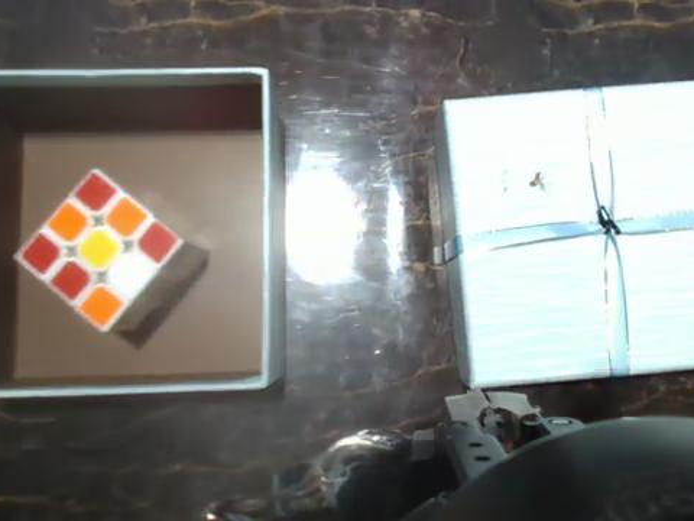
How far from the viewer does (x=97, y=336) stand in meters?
0.359

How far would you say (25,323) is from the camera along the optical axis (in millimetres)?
360

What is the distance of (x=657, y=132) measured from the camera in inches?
13.36

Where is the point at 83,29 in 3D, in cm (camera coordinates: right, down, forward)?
(-14.9, -13.1, 38.0)

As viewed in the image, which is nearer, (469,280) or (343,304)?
(469,280)

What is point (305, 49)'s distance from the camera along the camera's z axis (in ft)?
1.242

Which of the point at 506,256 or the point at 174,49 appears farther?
the point at 174,49

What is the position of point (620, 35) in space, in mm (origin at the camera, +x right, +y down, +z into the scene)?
(160, -131, 378)

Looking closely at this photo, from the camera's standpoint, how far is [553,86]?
0.375 meters

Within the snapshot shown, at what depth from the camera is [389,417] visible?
356 millimetres

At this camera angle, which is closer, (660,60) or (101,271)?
(101,271)

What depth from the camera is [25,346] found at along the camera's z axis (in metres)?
0.358

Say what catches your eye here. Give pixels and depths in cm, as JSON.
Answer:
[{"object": "flat pale lid", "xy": [594, 230], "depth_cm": 33.4}, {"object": "colourful puzzle cube", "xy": [101, 249], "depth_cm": 30.8}]

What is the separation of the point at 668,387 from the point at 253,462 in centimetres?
23.1

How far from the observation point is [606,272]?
1.090 ft

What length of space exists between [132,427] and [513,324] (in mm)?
209

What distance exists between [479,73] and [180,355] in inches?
9.10

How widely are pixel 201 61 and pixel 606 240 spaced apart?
0.244 metres
